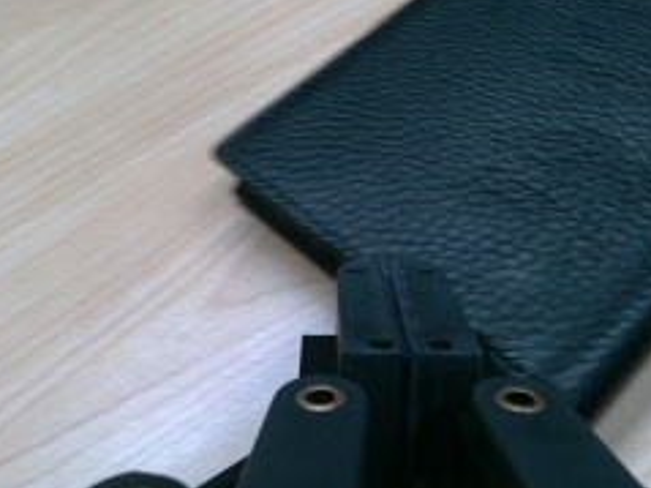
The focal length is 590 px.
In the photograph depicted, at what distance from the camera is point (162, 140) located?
0.534 feet

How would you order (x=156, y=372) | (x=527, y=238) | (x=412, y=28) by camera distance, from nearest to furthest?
(x=527, y=238) → (x=156, y=372) → (x=412, y=28)

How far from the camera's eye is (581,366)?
0.09 m

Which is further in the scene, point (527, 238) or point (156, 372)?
point (156, 372)

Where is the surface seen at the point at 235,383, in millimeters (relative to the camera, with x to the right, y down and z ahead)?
(-18, 29, 120)

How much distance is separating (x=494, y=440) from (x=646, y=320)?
0.06m

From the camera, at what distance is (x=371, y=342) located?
0.08m

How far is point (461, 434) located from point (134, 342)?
3.14 inches

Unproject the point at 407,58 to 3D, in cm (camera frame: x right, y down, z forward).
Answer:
(1.9, -4.3, 13.9)

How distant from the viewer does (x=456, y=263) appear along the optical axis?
0.322ft

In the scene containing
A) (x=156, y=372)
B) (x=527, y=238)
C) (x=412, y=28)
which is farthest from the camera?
(x=412, y=28)

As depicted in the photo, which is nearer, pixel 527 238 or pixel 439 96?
pixel 527 238

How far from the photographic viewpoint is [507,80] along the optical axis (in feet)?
0.42

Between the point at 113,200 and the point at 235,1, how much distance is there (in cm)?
8.4

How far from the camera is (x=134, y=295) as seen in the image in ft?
0.44

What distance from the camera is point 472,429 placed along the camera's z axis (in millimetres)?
70

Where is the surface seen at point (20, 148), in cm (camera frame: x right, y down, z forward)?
(-8.6, -2.7, 16.8)

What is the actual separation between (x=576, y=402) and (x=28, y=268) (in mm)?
125

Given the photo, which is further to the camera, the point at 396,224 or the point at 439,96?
the point at 439,96

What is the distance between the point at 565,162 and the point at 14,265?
0.417 feet

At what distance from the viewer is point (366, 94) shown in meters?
0.13

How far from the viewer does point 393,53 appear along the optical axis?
0.14 meters

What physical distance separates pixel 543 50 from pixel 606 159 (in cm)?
2.9
